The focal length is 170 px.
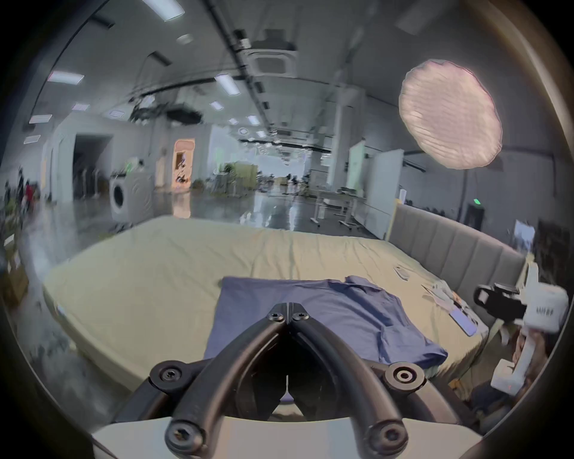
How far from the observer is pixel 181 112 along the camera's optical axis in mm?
4841

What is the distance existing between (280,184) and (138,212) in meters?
5.974

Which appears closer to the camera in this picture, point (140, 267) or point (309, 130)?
point (140, 267)

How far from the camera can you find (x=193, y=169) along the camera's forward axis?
6295 millimetres

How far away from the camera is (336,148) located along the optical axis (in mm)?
5795

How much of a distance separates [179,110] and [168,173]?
2788 mm

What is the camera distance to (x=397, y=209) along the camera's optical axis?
48.69 inches

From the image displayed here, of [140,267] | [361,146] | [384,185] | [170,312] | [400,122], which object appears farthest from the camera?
[400,122]

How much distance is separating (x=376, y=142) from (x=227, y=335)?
330.29 inches

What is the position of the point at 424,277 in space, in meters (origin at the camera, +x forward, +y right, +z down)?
(0.777, 0.818, 0.284)

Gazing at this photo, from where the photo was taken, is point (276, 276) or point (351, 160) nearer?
point (276, 276)

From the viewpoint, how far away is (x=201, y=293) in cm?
47.6

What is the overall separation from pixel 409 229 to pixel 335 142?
230.77 inches

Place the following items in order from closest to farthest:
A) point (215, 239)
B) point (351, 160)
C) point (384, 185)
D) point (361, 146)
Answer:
point (215, 239) → point (384, 185) → point (361, 146) → point (351, 160)

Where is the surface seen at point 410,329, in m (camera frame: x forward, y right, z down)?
(0.403, 0.407, 0.328)

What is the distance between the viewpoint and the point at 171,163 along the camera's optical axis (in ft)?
19.827

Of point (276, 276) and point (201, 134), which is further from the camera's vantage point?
point (201, 134)

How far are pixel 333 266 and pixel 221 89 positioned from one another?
27.230ft

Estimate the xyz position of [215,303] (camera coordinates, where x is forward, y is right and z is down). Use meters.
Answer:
(0.450, -0.215, 0.219)

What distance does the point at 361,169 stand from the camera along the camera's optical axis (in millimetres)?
3769

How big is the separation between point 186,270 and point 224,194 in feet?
18.744

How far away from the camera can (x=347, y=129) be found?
18.068 ft

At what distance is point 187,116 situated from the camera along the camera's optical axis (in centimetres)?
520.8
